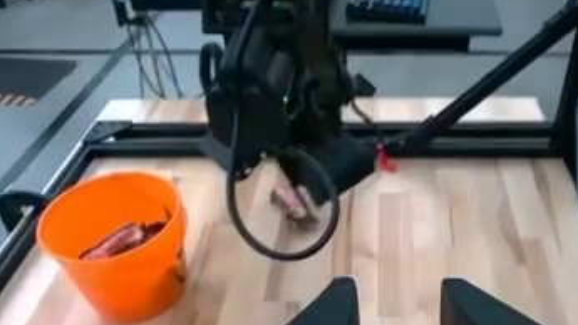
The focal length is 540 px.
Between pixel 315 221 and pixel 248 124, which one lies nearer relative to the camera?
pixel 248 124

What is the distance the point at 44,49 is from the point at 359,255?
3.360 m

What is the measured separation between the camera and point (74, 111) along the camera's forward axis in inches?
112.31

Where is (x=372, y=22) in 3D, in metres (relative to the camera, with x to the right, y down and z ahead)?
(0.166, -0.271, 1.068)

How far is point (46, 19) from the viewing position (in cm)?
392.4

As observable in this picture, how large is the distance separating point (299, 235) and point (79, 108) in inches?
96.27

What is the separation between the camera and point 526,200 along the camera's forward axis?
0.707 m

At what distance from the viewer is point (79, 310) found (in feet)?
2.084

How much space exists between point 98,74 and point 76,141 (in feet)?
2.183

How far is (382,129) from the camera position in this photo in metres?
0.847

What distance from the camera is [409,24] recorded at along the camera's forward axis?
3.503 feet

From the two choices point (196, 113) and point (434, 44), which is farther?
point (434, 44)

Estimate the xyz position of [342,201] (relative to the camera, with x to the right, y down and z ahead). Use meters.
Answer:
(0.076, 0.055, 0.746)

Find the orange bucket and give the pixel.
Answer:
(113, 243)

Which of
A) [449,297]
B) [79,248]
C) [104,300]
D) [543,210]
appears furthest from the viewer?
[543,210]

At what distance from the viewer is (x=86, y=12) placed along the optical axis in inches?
157.19

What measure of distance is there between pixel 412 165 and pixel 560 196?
0.697ft

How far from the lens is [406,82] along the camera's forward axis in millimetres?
2721
